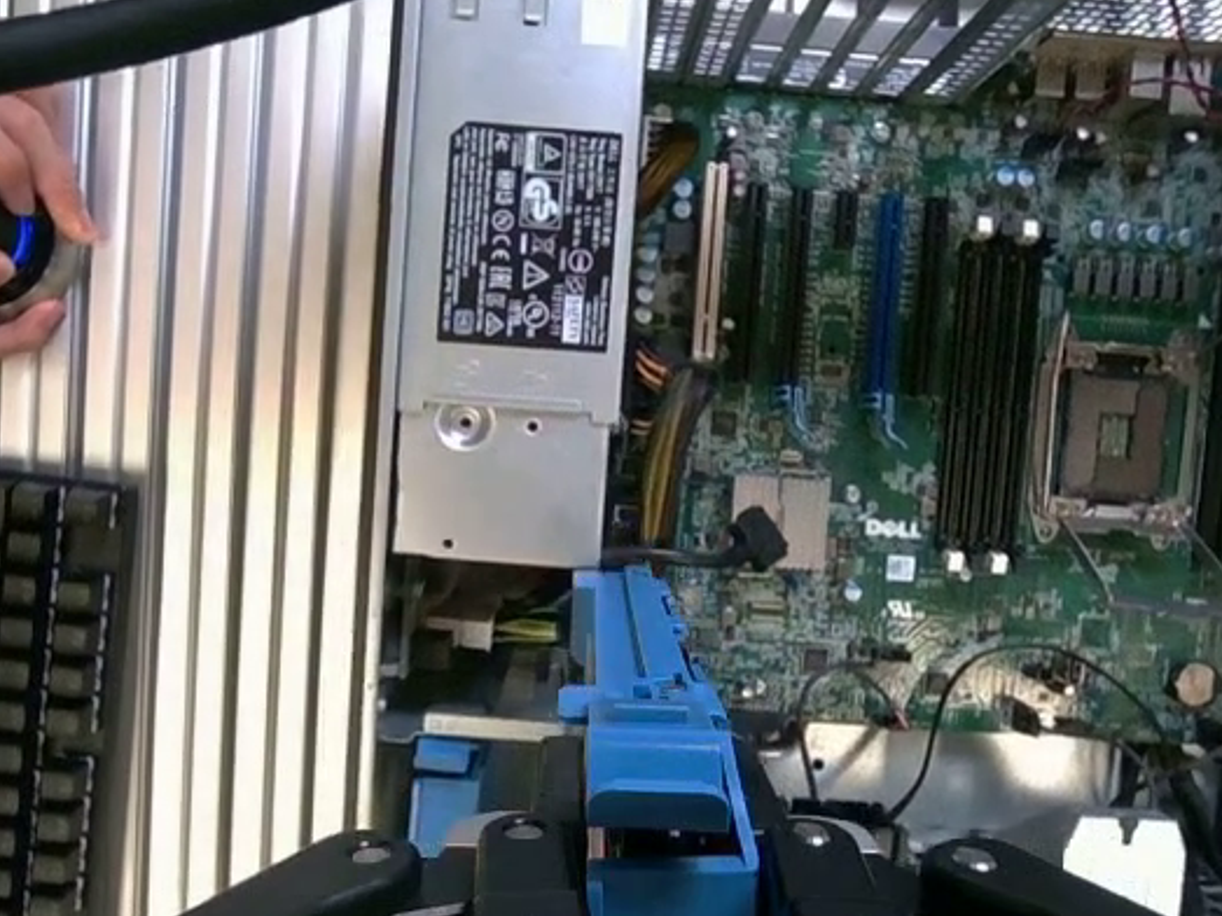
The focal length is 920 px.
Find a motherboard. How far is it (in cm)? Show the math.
Location: (1001, 407)
Endpoints: (970, 651), (981, 106)
Size in the image = √((981 − 970)² + (651 − 106)²) = 545 px
True size ≈ 25.3 cm
Depth = focal length × true size ÷ size in the image = 920 × 25.3 ÷ 545 = 42.7 cm
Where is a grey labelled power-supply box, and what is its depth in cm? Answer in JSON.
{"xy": [522, 244], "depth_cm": 27.2}
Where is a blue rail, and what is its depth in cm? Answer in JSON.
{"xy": [648, 760], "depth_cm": 11.8}
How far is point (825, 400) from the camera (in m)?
0.426
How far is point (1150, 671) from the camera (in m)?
0.438
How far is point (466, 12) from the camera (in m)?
0.266
